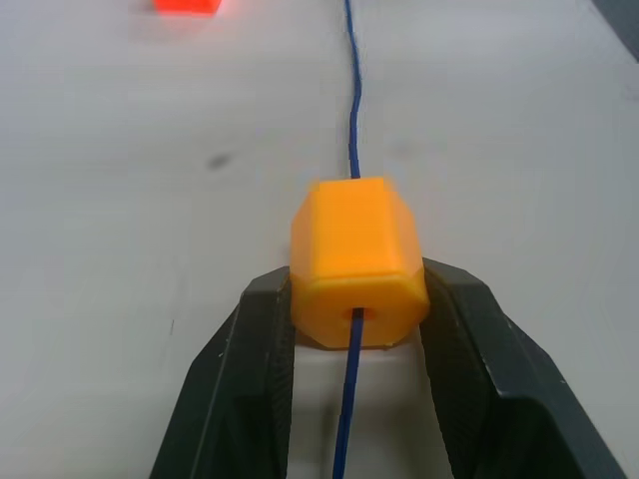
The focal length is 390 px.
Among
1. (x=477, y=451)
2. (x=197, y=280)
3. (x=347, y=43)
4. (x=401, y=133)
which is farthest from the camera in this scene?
(x=347, y=43)

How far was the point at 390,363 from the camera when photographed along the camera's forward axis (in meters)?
0.093

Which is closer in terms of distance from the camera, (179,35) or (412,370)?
(412,370)

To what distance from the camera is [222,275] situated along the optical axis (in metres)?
0.108

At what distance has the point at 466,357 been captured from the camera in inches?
2.50

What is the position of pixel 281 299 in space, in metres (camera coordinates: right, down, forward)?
(-0.007, 0.012, 0.075)

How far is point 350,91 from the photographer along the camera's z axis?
0.149 m

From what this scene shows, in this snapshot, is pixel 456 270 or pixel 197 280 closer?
pixel 456 270

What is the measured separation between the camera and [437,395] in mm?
77

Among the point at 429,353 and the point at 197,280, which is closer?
the point at 429,353

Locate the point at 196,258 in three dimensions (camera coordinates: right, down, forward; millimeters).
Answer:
(-35, 6, 112)

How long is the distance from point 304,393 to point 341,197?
46mm

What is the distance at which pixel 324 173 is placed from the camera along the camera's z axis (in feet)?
0.414

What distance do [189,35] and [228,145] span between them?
77 millimetres

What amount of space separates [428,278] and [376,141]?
0.216ft

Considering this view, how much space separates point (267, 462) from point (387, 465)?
3.1cm

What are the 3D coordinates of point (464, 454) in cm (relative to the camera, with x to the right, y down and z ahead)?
(2.5, 3.7, 6.6)

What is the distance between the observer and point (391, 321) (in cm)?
8.5

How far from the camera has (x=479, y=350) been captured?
0.061 m

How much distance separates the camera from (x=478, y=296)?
2.81 inches

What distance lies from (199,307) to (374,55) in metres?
0.123

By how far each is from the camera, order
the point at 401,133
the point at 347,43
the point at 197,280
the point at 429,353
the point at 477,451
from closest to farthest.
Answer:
1. the point at 477,451
2. the point at 429,353
3. the point at 197,280
4. the point at 401,133
5. the point at 347,43

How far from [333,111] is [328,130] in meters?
0.010
